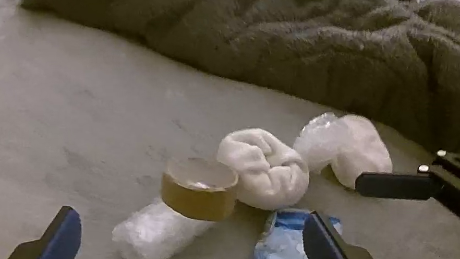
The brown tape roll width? roughly 4 centimeters
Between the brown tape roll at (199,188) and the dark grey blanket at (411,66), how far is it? roughly 27 centimeters
